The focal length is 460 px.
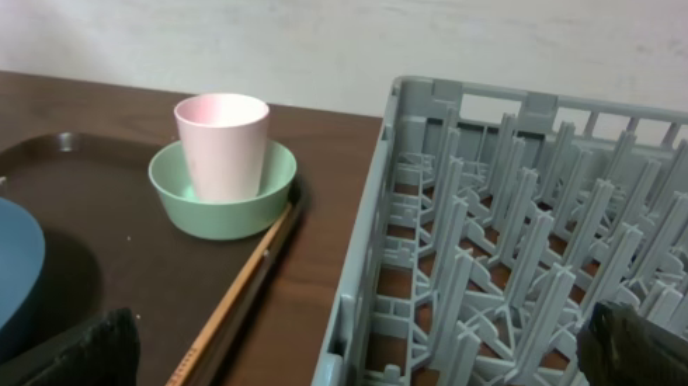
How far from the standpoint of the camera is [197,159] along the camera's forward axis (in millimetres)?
367

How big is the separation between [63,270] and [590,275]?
15.39 inches

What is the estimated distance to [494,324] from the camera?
0.301 meters

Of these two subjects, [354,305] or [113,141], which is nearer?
[354,305]

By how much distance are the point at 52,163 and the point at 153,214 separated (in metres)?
0.145

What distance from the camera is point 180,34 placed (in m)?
0.590

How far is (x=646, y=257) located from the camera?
13.29 inches

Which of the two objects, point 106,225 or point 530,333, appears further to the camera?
point 106,225

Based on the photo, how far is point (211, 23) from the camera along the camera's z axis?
1.891 ft

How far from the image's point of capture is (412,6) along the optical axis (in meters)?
0.531

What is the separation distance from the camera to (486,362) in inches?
10.54

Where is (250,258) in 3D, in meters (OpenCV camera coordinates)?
(-0.070, 0.049, 0.344)

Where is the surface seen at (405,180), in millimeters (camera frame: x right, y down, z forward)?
(62, -13, 458)

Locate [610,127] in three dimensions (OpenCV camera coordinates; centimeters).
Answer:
(30.6, -7.6, 51.3)

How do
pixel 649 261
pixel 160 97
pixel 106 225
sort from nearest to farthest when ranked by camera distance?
pixel 649 261 < pixel 106 225 < pixel 160 97

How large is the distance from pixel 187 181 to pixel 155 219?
42 millimetres

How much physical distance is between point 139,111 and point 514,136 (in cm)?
44.5

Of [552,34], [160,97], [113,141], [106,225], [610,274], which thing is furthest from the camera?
[160,97]

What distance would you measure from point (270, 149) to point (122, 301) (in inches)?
6.81

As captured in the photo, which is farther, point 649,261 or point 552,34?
point 552,34

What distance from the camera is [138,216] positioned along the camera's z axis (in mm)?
385

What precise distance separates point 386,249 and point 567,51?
0.360m

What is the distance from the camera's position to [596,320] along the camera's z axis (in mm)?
87
